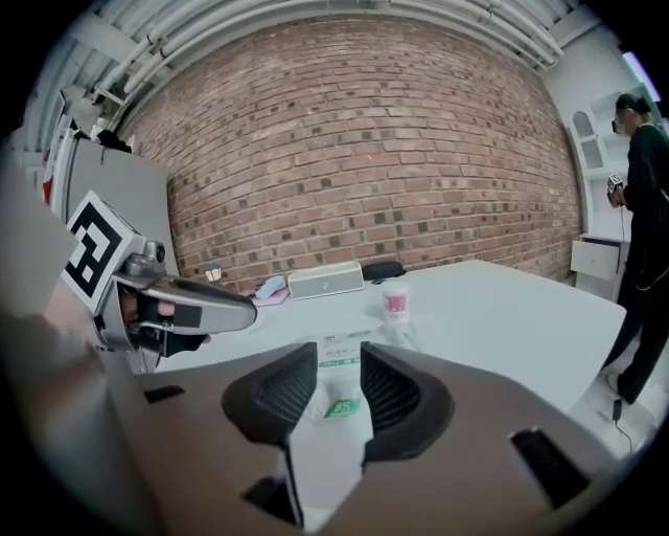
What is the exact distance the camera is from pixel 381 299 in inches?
16.08

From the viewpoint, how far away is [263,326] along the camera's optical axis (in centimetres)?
36.3

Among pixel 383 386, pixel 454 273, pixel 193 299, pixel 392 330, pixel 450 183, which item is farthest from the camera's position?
pixel 450 183

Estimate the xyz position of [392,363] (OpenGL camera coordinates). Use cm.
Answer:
(2.8, -5.0, -7.2)

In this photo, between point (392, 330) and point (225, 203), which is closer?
point (392, 330)

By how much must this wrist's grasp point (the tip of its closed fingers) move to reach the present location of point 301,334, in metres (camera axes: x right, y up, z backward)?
(-0.071, -0.088, -0.202)

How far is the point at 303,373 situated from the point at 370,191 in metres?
0.62

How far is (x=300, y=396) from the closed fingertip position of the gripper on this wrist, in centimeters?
4.2

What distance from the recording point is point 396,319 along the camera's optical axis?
27.8 centimetres

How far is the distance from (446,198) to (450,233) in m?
0.15

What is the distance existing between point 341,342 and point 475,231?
0.77 m

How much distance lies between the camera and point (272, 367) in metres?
0.07

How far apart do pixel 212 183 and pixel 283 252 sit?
19.22 inches

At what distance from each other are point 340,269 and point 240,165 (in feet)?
2.03

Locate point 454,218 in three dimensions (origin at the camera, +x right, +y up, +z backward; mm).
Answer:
(498, 210, -579)

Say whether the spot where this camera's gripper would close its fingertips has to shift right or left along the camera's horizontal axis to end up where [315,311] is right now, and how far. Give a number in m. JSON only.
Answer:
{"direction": "left", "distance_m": 0.056}

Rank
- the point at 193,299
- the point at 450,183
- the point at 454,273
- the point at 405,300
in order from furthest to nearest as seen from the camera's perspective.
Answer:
the point at 450,183, the point at 454,273, the point at 405,300, the point at 193,299

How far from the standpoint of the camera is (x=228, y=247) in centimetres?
62.3

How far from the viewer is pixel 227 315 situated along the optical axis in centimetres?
11.8

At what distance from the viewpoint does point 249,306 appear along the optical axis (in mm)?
140

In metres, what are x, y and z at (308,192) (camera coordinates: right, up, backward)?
(-0.117, 0.291, -0.575)

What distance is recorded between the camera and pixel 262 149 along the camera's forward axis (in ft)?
1.76

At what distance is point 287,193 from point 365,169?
0.32 m

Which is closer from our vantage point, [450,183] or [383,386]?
[383,386]

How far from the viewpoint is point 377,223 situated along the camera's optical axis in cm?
59.4

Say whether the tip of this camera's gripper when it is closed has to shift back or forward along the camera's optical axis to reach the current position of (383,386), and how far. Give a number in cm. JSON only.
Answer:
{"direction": "back", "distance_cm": 3.2}

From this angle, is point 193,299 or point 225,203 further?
point 225,203
